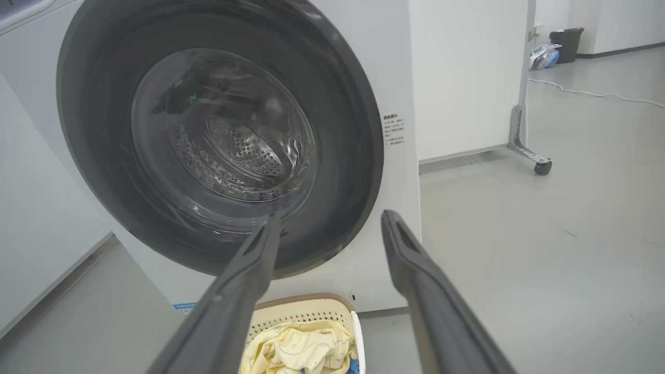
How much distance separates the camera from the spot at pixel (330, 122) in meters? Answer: 0.337 meters or so.
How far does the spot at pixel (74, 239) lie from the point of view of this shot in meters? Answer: The spot at pixel (74, 239) sits about 0.992 meters away.
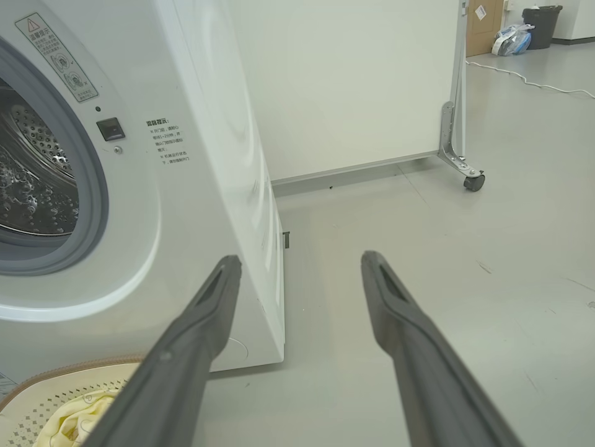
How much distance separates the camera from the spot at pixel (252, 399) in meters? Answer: 0.515 meters or so.
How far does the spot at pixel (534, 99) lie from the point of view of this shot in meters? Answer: The spot at pixel (534, 99) sits about 1.395 meters away.
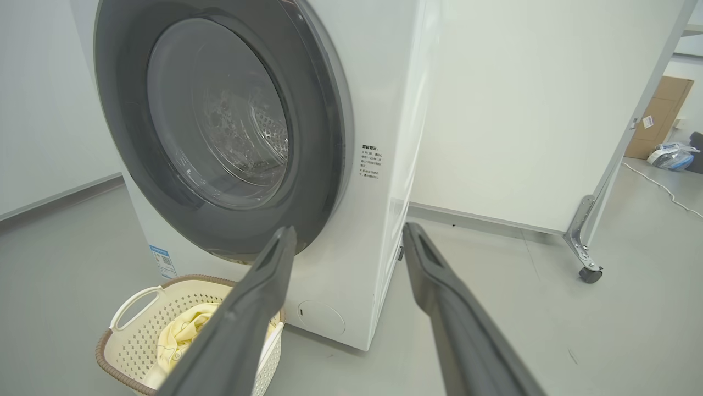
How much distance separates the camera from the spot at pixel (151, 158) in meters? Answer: 0.484 meters or so.
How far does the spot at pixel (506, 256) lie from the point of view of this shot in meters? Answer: The spot at pixel (506, 256) sits about 0.894 meters away.
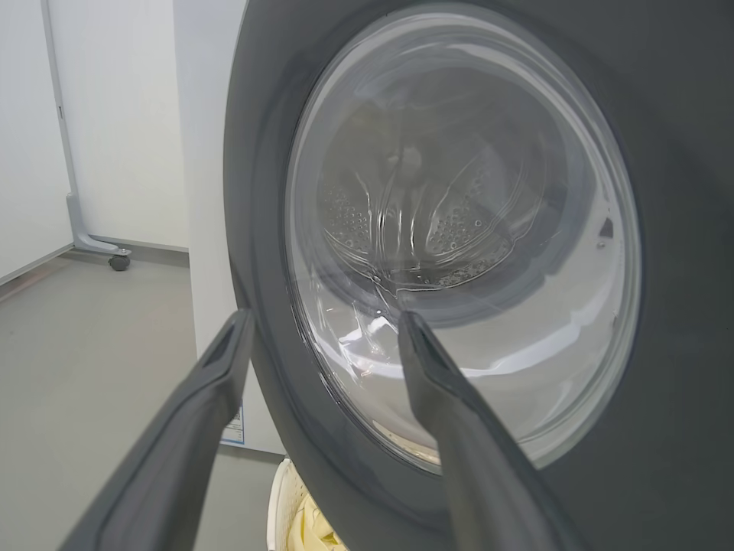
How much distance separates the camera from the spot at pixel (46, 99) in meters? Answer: 0.891 meters or so.
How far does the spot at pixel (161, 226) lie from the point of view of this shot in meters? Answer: The spot at pixel (161, 226) sits about 1.114 meters away.
